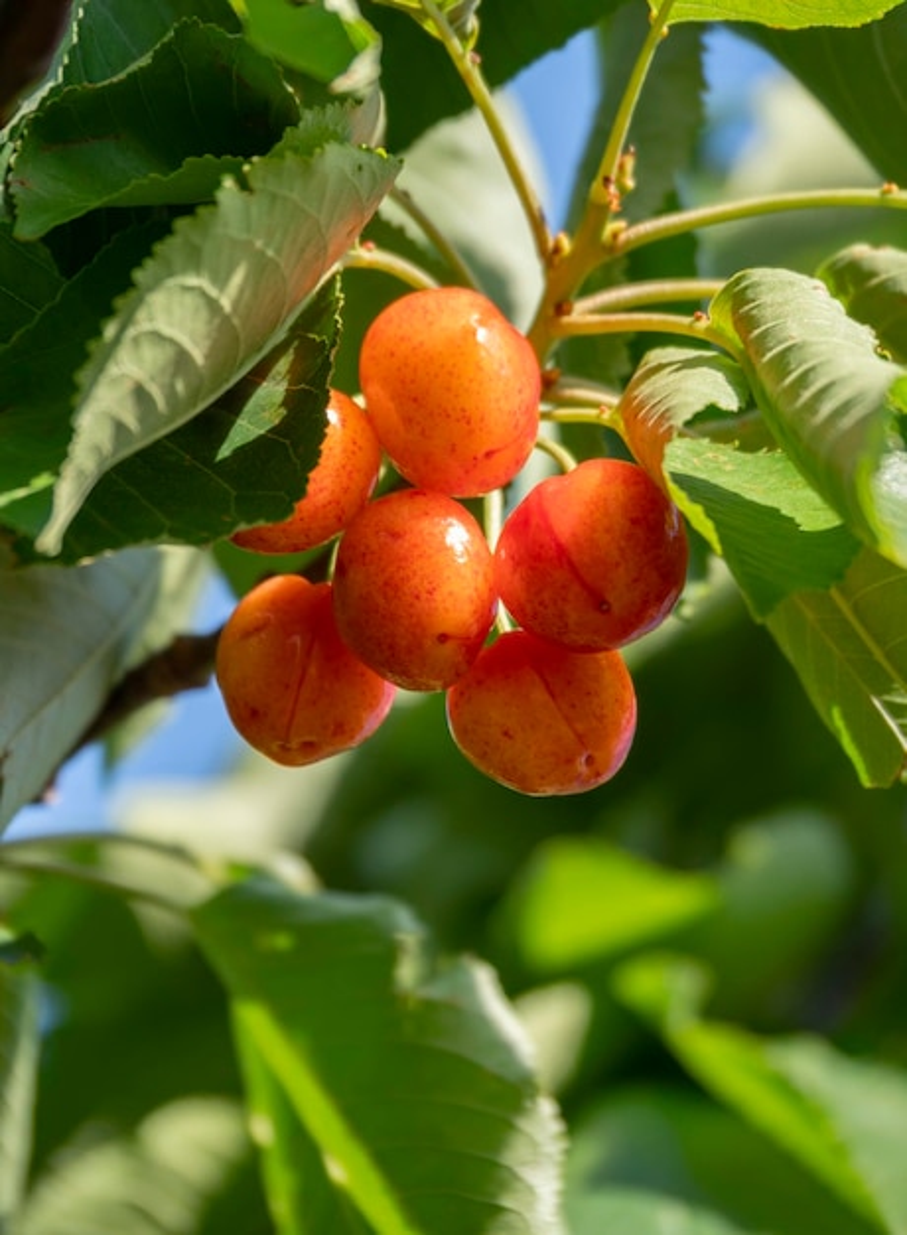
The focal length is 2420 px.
1. How wide is the cherry seen at 450,391 where the fingers would close on it, in cm?
Around 2.2 centimetres, I'd say.
2. check: width of the cluster of cherries < 10 centimetres?
yes
3. What's the depth of the cherry stem seen at 387,265 in this frame, in cm?
It's 27.9 centimetres away.
